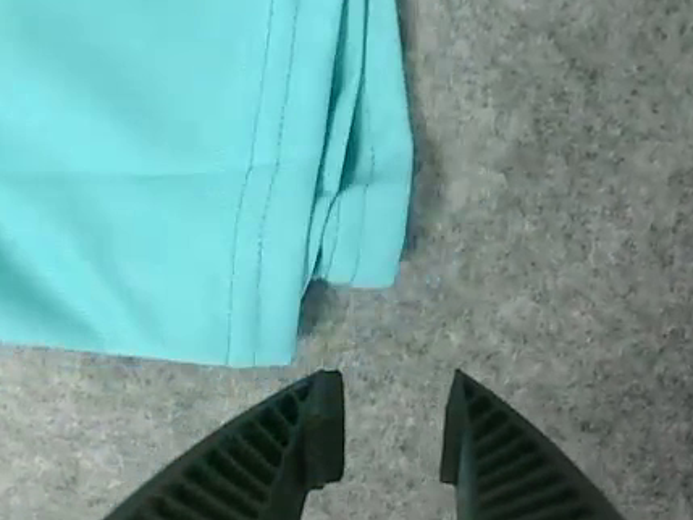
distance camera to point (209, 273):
20.8cm.
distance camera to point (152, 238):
21.0cm.
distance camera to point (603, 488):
22.6cm.
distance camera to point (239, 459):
10.8cm.
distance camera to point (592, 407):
22.1cm.
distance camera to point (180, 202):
20.7cm.
